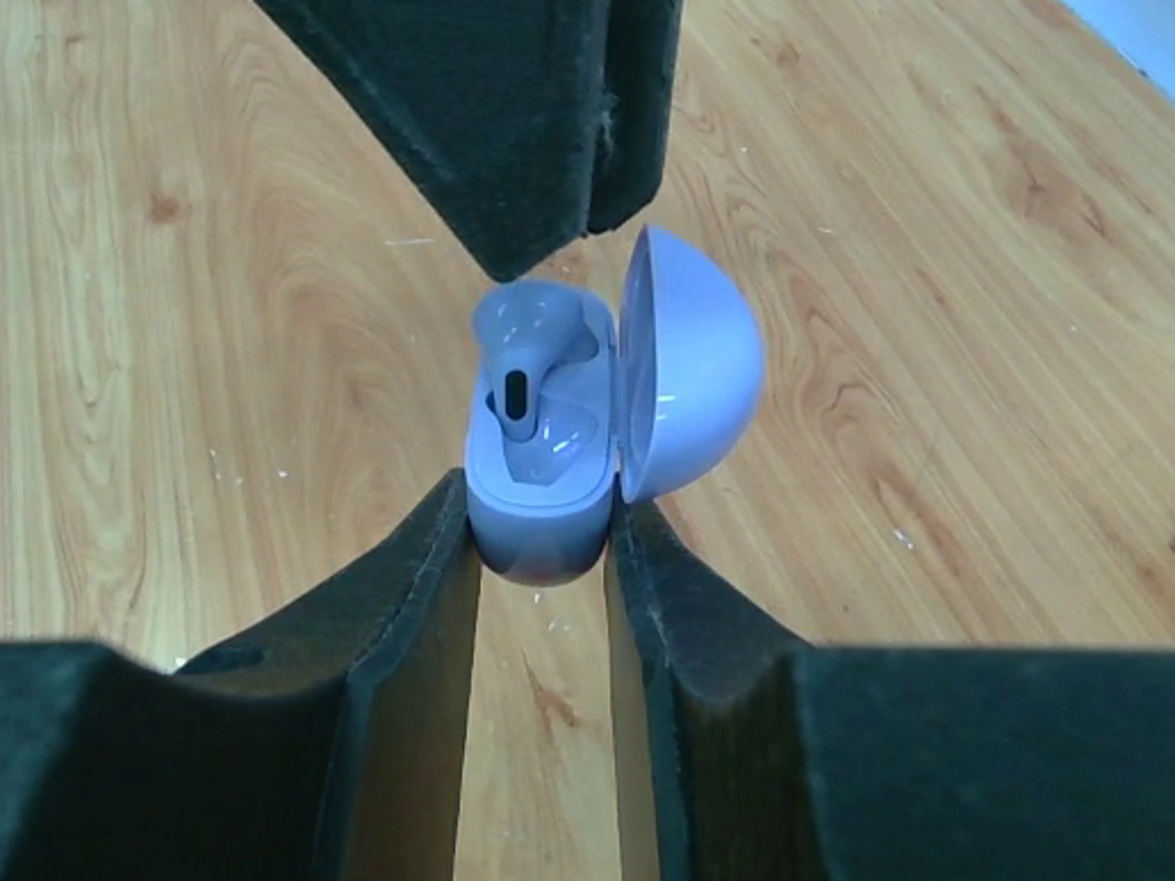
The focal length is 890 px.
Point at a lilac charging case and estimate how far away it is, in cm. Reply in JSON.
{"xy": [668, 390], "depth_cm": 10.9}
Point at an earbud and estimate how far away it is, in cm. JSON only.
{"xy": [531, 328], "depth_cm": 13.2}
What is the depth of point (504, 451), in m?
0.119
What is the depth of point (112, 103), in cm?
41.0
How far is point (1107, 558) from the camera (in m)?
0.345
